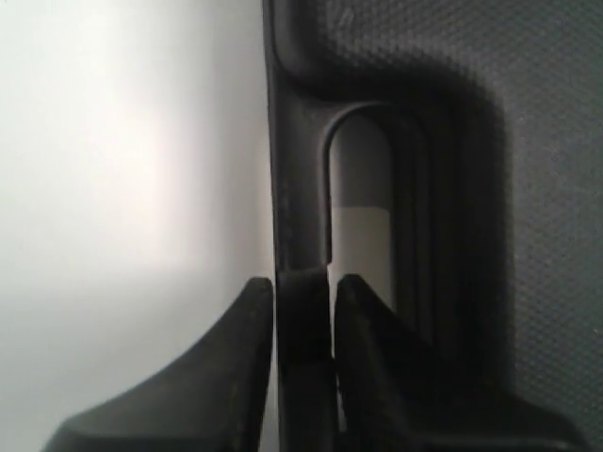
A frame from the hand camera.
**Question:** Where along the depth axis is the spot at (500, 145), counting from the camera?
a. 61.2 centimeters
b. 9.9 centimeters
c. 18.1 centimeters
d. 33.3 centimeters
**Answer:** b.

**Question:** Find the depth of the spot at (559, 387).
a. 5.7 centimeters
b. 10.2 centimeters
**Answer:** b.

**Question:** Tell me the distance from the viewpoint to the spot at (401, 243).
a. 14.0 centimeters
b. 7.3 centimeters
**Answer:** a.

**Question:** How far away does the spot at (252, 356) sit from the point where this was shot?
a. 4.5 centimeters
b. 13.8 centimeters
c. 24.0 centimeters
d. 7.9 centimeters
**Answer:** d.

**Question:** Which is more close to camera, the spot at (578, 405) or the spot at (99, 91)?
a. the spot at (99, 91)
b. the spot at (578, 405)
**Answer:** b.

